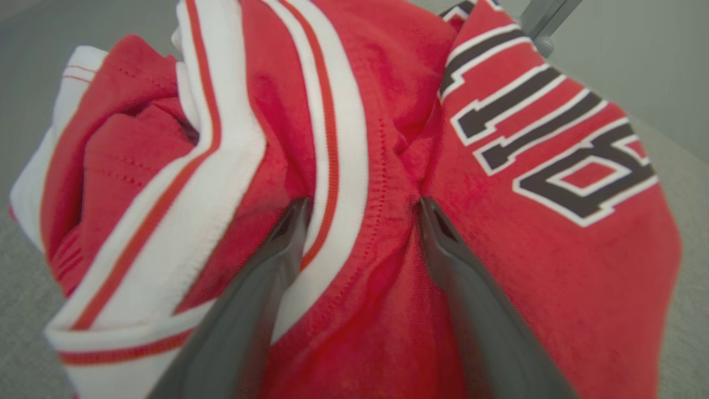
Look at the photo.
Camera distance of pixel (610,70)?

40.3 centimeters

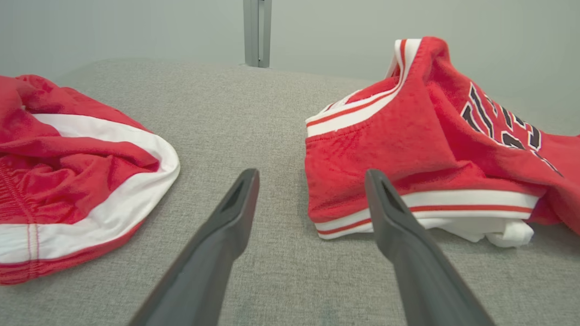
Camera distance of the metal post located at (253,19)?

61.2 centimeters

